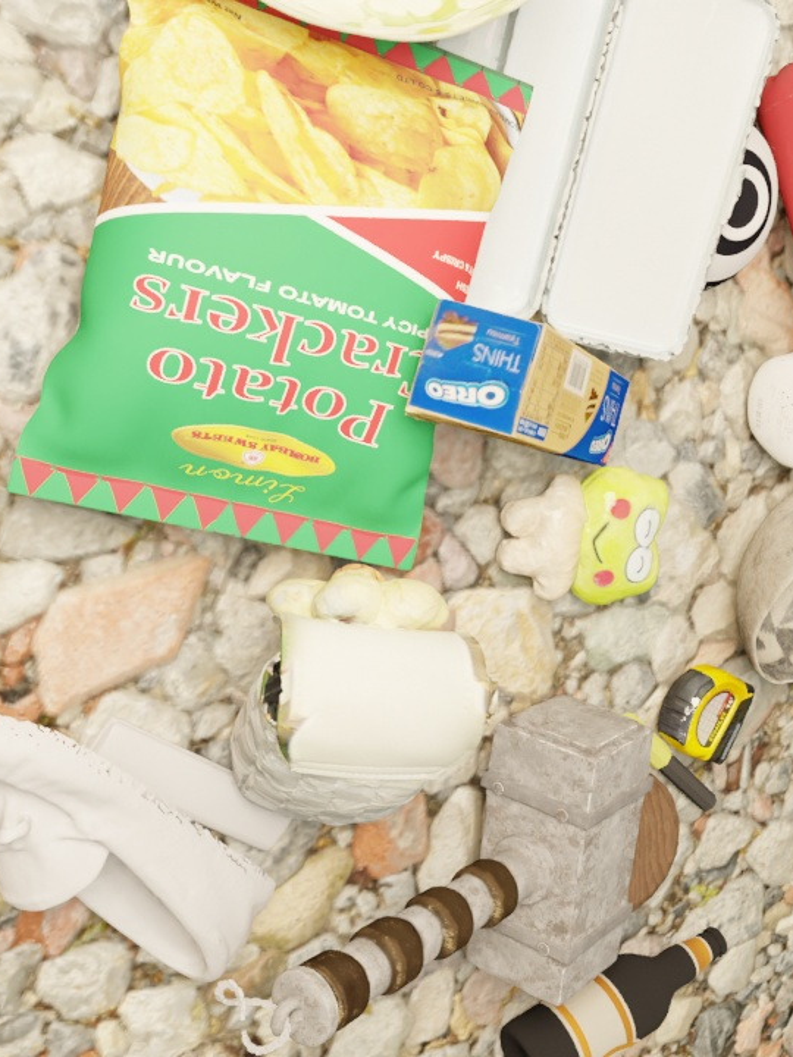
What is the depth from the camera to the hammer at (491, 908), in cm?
76.0
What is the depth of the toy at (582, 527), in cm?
83.3
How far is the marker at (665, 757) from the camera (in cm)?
95.7
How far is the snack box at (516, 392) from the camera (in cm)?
70.2
